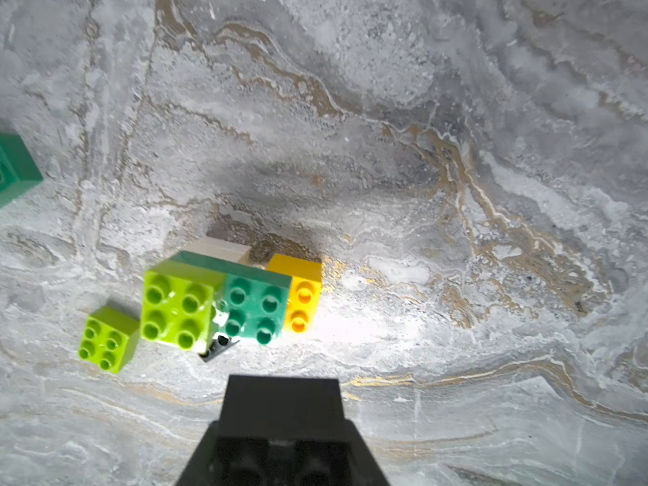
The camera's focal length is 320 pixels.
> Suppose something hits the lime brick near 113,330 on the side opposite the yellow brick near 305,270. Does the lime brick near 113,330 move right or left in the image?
right
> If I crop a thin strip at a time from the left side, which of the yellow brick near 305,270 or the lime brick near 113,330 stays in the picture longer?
the yellow brick
